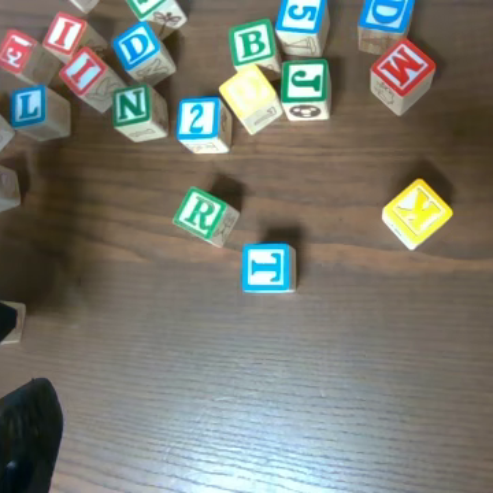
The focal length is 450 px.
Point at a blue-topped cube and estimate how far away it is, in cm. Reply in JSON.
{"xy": [270, 258], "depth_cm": 28.2}
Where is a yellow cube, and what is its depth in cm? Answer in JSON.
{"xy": [248, 93], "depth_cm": 30.0}
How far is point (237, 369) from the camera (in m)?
0.31
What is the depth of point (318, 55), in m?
0.32
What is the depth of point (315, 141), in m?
0.32
